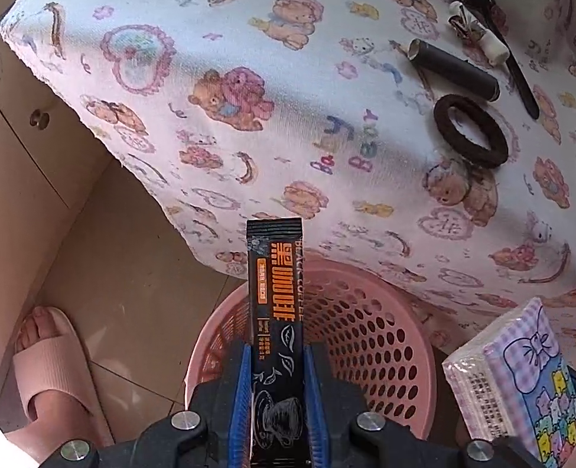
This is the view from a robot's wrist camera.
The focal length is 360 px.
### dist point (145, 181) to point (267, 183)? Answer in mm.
~125 millimeters

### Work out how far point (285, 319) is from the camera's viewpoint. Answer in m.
~0.125 meters

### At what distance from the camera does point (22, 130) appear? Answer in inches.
~10.8 inches

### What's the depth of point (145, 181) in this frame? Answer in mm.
~264 millimeters

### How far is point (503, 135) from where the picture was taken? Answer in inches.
~5.6 inches

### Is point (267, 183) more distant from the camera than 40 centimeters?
no

